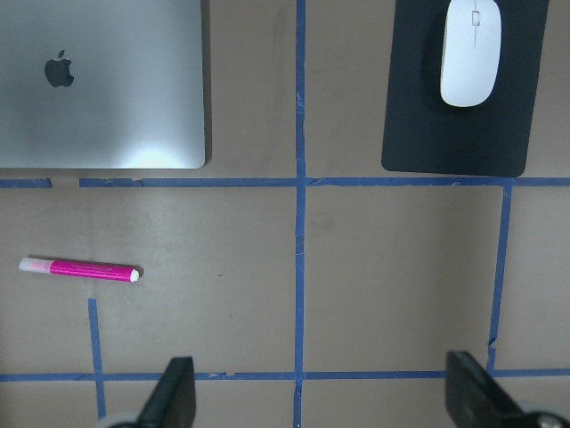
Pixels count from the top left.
Q: As viewed from the wrist camera, by how much is the mouse above or below the gripper's line? Report lengths in millimeters.
A: up by 195 mm
Q: Is the mouse on the gripper's right or left side?
A: right
Q: What advance is still needed to bring the fingertips level with the mouse? Report lengths in millimeters.
A: 289 mm
